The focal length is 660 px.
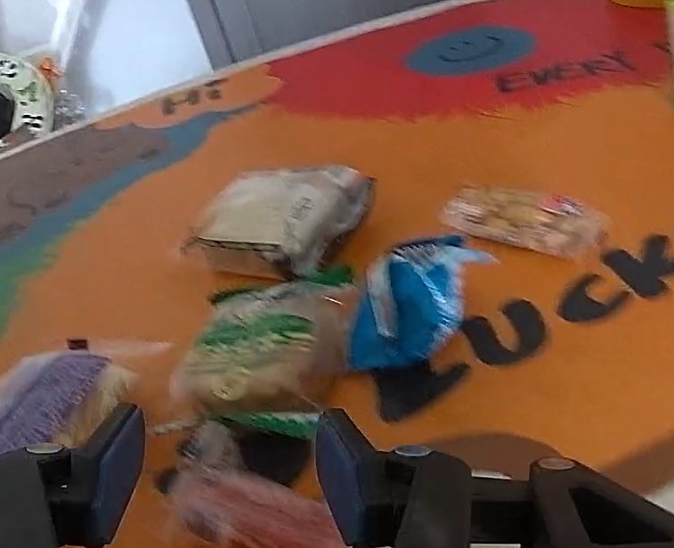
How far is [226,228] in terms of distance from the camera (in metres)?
0.29

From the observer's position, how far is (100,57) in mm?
1783

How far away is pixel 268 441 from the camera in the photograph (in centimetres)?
21.4

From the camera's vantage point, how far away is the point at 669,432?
17.8 centimetres

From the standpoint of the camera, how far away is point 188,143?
1.415 feet

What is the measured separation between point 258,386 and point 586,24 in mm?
379

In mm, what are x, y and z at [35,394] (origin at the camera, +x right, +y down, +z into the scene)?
(-101, 42, 207)

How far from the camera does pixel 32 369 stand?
217mm

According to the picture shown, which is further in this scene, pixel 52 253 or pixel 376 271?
pixel 52 253

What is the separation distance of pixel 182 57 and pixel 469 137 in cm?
167.6

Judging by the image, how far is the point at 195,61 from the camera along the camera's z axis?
6.088ft

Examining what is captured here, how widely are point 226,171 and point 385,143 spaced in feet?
0.31

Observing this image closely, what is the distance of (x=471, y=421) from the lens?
202 mm

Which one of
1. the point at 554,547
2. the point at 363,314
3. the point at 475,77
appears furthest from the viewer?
the point at 475,77

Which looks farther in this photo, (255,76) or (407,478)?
(255,76)

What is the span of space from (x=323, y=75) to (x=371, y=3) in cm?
155.1

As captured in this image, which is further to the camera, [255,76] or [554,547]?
[255,76]

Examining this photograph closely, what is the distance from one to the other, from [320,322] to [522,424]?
7.6 cm

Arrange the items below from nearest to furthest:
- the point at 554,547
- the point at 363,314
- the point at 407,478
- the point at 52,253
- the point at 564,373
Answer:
the point at 554,547 < the point at 407,478 < the point at 564,373 < the point at 363,314 < the point at 52,253

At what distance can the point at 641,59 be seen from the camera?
0.37 meters

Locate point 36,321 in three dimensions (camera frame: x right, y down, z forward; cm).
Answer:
(-14.8, 2.4, 30.7)

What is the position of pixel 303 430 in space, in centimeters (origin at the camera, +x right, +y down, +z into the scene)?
(-0.9, 4.6, 19.2)

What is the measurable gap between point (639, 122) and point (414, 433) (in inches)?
8.46
